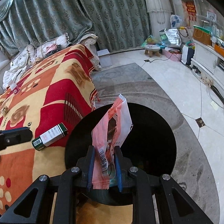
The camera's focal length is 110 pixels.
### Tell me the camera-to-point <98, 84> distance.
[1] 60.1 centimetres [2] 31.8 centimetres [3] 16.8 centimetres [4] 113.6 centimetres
4

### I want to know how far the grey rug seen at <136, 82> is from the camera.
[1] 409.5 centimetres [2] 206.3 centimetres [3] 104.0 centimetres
3

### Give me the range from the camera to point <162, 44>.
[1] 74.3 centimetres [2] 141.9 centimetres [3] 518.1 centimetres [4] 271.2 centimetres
2

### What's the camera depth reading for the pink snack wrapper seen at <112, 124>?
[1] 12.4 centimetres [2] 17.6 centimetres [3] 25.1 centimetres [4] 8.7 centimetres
1

